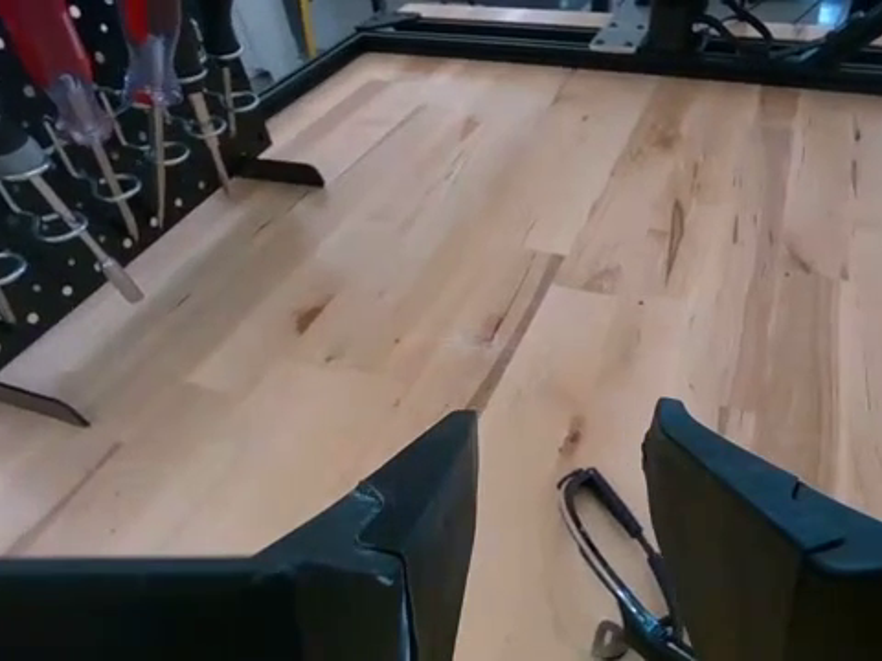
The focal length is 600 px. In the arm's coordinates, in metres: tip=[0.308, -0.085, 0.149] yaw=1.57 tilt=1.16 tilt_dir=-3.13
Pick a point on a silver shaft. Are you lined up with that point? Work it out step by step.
Silver shaft: at (98, 147)
Spot straight below the gripper: below the image
Offset right in the image ≈ -0.238 m
Offset up in the image ≈ 0.241 m
Image right, in the arm's axes = (cos(yaw), sin(yaw)) = (cos(1.57), sin(1.57)) = (0.001, 1.000)
Image up, in the arm's axes = (-sin(yaw), cos(yaw)) = (-1.000, 0.001)
Move = offset right × image right + offset up × image up = -0.238 × (0.001, 1.000) + 0.241 × (-1.000, 0.001) = (-0.241, -0.238) m
Target = tip + move = (0.308, -0.085) + (-0.241, -0.238) = (0.067, -0.323) m
Length of the move = √((-0.241)² + (-0.238)²) = 0.339 m
Lined up (within 0.02 m)? 0.339 ≥ 0.02, so no
